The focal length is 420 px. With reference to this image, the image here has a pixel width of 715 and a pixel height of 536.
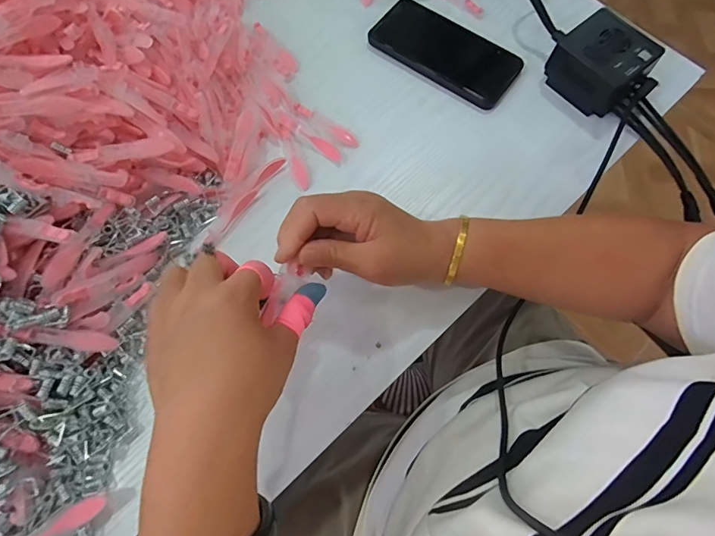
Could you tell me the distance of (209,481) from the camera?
22.2 cm

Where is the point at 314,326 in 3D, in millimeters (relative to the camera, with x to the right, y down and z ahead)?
(-35, 48, 357)

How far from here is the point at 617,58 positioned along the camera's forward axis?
383mm

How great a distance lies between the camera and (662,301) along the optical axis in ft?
1.045

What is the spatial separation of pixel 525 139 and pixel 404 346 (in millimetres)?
238

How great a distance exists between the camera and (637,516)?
0.205 meters

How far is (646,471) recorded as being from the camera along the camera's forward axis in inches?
8.62

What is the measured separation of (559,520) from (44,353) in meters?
0.359

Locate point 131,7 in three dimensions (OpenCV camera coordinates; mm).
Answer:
(-218, -252, 406)

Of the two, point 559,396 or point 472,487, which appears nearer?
point 472,487

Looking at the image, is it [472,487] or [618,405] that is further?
[472,487]

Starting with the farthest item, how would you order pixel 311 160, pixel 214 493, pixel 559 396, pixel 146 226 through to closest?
1. pixel 311 160
2. pixel 146 226
3. pixel 559 396
4. pixel 214 493

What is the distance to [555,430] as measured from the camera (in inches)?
10.81

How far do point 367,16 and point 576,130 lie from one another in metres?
0.264

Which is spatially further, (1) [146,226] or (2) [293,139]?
(2) [293,139]

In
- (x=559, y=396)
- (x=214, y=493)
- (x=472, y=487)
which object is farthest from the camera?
(x=559, y=396)

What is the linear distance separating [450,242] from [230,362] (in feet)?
0.555

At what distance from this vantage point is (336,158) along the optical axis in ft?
1.331

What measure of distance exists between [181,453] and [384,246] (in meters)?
0.165

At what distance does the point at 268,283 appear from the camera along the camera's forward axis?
29.1 cm

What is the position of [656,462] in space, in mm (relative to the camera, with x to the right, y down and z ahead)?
(156, 101, 219)

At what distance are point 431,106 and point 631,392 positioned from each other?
12.19 inches

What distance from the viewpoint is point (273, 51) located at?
1.475 ft
